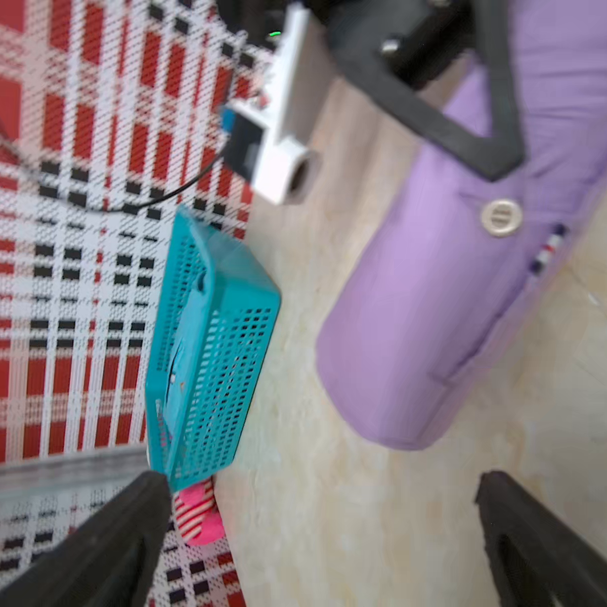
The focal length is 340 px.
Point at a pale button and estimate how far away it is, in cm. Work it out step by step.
Position in the image: (501, 217)
Edge pixels: (490, 202), (513, 232)
Apparent span = √((513 - 490)² + (232 - 202)²) = 38 px
Physical span ≈ 1.5 cm
Distance from the camera = focal length · physical span / apparent span = 340 · 1.5 / 38 = 13.4 cm
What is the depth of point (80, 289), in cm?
54.1
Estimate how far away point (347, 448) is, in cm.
30.5
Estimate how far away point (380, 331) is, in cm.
16.2
